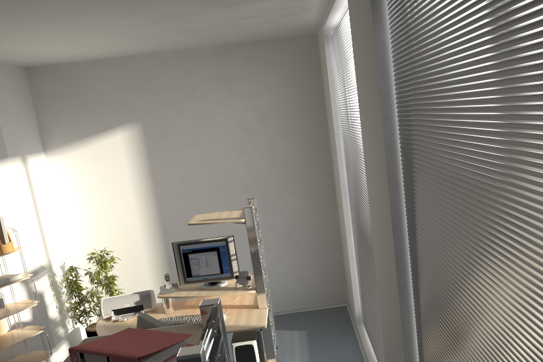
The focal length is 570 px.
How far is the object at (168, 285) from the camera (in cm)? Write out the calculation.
Edge pixels: (168, 273), (168, 293)
Real size ≈ 17.0 cm
Size in the image = 293 - 273 = 20 px
Distance from the camera = focal length · real size / size in the image = 570 · 17.0 / 20 = 484.5 cm
